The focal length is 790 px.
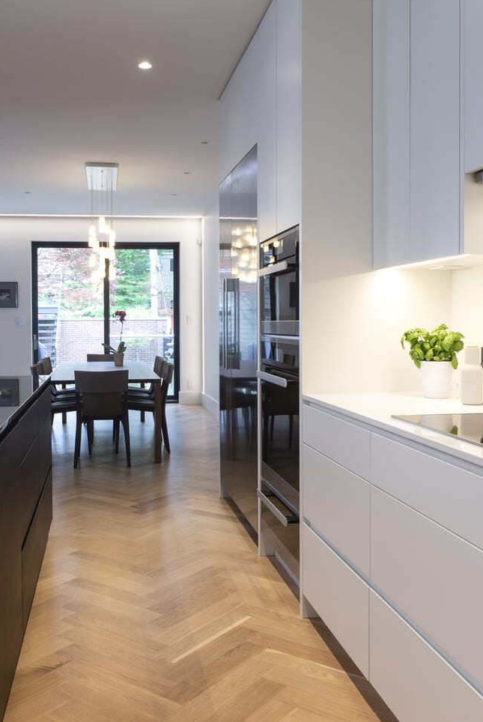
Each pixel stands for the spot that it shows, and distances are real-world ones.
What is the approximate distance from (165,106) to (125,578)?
317cm

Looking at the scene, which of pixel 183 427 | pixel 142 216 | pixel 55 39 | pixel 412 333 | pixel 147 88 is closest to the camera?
pixel 412 333

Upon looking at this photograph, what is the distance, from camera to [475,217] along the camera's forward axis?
2206 mm

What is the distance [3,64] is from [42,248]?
6.94 meters

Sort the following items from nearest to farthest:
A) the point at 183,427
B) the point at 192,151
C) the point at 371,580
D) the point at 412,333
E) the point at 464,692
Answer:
1. the point at 464,692
2. the point at 371,580
3. the point at 412,333
4. the point at 192,151
5. the point at 183,427

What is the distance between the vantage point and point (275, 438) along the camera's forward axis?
349cm

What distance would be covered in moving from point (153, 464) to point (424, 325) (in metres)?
3.91

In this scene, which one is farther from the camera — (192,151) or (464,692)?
(192,151)

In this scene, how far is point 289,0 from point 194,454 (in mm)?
4508

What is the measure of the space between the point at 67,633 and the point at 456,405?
5.48ft

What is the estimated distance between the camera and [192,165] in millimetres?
7269

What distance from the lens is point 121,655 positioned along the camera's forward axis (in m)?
2.76

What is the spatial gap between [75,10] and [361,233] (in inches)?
69.3

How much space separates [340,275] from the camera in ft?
9.77

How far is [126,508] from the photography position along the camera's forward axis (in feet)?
16.4

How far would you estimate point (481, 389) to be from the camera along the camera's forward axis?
2530mm

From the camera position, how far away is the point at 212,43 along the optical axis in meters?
4.08

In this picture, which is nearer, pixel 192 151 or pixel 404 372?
pixel 404 372

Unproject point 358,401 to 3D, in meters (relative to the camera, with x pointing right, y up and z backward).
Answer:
(0.40, -0.14, -2.68)

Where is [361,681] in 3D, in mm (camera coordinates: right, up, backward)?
(387, -1039, -2501)

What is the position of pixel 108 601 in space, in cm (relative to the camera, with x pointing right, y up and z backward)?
(-55, -100, -331)

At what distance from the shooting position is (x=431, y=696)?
1819 mm

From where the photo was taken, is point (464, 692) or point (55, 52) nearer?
point (464, 692)
